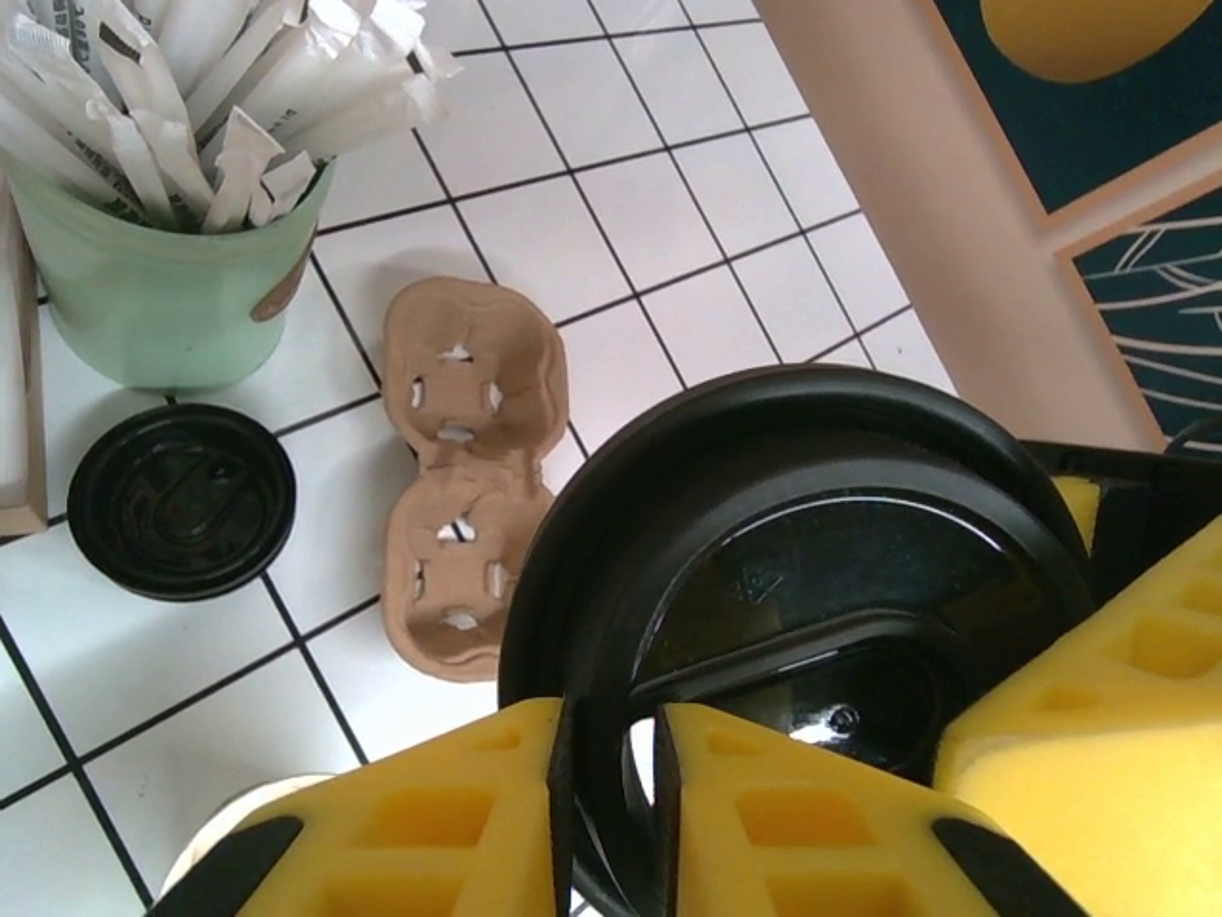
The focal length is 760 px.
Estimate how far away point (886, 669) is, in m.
0.104
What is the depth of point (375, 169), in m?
0.460
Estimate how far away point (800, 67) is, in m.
0.746
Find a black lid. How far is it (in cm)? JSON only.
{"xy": [821, 556], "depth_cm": 10.0}
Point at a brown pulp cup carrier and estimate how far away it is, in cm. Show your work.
Position in the image: (470, 501)
Endpoints: (475, 281), (475, 681)
Size in the image = 681 - 281 = 400 px
Real size: about 21.5 cm
Depth = focal length * real size / size in the image = 760 * 21.5 / 400 = 40.9 cm
